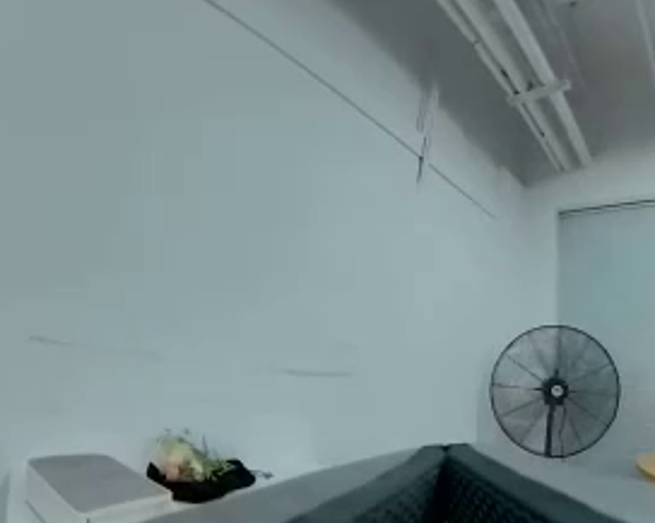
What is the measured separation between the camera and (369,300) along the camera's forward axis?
1536mm

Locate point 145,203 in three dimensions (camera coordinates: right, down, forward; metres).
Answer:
(-0.512, -0.158, 1.025)

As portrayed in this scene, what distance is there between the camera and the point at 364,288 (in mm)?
1528

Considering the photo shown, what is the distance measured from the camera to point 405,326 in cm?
166.5

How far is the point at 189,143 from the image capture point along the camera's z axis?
1119 millimetres

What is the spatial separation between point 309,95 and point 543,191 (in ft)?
7.451

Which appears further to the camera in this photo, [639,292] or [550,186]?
[550,186]

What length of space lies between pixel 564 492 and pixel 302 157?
1411mm

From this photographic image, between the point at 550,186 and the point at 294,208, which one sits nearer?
the point at 294,208

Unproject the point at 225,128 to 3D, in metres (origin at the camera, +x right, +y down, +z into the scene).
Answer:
(-0.347, -0.429, 1.196)

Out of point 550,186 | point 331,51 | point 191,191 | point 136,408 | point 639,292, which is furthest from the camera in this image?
point 550,186

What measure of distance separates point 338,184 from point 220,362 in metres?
0.812

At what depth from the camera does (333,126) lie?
150.2 centimetres

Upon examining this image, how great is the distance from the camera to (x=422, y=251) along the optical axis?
1.808 m

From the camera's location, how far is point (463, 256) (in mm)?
2055

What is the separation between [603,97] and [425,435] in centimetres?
320.5

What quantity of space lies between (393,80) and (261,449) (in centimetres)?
178.6

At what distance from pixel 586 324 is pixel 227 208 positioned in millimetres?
2421

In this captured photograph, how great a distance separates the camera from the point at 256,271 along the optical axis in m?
1.226

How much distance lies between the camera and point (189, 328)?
1064 millimetres

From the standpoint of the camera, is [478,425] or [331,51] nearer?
[331,51]

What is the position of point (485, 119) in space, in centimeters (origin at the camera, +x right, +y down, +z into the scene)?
(116.0, -111.8, 250.0)

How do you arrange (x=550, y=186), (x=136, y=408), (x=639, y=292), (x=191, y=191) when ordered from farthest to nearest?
(x=550, y=186) → (x=639, y=292) → (x=191, y=191) → (x=136, y=408)
